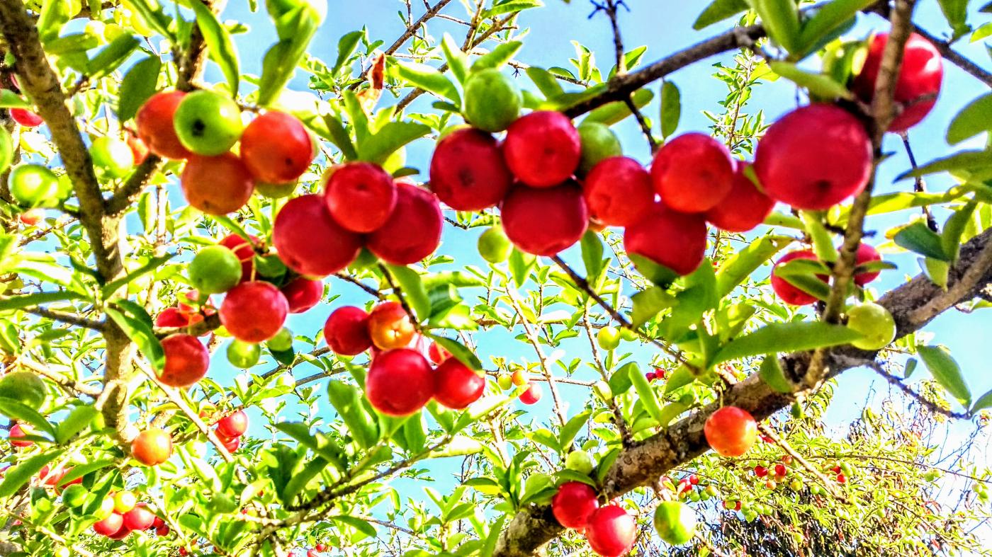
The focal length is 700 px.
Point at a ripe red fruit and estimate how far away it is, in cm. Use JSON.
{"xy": [813, 158], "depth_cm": 12.1}
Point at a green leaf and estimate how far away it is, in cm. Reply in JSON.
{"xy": [785, 339], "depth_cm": 15.8}
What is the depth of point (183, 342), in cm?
19.6
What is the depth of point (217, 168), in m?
0.15
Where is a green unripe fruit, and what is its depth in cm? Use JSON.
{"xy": [492, 100], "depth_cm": 15.0}
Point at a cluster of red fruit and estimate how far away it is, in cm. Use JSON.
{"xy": [401, 361], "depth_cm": 18.4}
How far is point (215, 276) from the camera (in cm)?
17.8
